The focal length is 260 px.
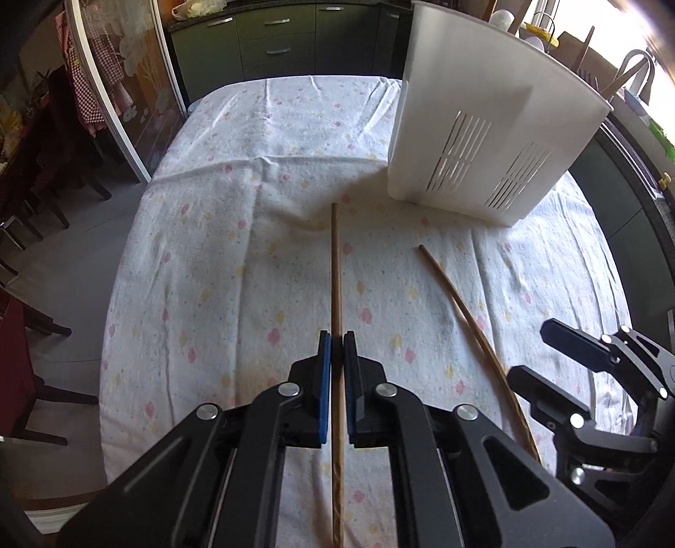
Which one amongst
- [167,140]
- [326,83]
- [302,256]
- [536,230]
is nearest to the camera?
[302,256]

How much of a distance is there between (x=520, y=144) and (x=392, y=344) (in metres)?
0.159

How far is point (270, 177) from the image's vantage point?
213mm

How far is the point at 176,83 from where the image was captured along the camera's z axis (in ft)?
3.376

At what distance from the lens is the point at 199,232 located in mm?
187

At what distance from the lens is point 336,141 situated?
0.236 meters

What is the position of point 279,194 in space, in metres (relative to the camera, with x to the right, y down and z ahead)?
(-0.046, -0.068, 0.204)

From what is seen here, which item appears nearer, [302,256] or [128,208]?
[302,256]

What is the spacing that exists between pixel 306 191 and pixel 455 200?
12.3cm

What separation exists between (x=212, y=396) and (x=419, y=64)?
0.228 m

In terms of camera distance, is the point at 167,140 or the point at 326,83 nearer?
the point at 326,83

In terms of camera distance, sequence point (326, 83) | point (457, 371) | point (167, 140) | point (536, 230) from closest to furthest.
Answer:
1. point (457, 371)
2. point (536, 230)
3. point (326, 83)
4. point (167, 140)

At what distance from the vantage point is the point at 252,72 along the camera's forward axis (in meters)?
1.222

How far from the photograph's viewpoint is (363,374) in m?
0.090

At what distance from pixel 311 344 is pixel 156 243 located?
157 millimetres

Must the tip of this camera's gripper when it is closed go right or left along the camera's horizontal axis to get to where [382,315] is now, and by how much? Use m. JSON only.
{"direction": "right", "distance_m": 0.031}

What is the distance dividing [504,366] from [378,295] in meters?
0.108

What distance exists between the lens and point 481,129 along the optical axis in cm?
12.4

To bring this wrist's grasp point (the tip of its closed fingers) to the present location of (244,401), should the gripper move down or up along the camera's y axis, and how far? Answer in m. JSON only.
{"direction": "down", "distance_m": 0.041}

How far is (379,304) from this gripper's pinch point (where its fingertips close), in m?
0.050

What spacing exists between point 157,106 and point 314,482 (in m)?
1.531

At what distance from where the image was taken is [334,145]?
0.233 m

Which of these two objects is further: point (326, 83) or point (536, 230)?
point (326, 83)

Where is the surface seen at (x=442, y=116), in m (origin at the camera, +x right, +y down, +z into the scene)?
(0.065, -0.096, 0.125)

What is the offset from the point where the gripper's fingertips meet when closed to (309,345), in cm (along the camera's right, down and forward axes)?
(-1.6, 0.7, 2.5)

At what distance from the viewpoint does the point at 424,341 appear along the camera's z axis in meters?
0.159

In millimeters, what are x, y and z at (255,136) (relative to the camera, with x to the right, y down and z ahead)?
(-86, -149, 239)
